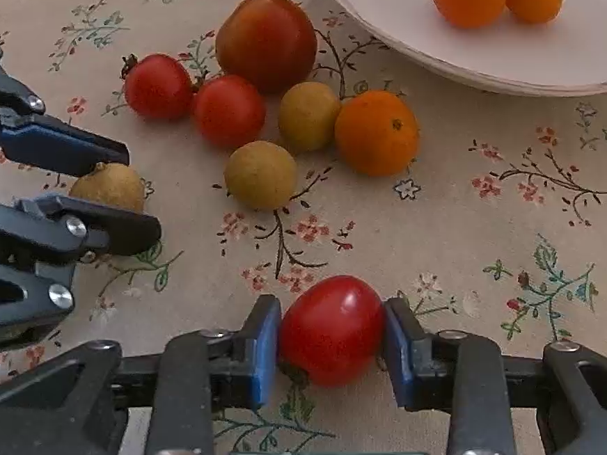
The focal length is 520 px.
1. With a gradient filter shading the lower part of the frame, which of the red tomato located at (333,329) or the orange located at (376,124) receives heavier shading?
the red tomato
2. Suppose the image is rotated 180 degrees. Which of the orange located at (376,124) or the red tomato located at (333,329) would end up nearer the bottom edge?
the orange
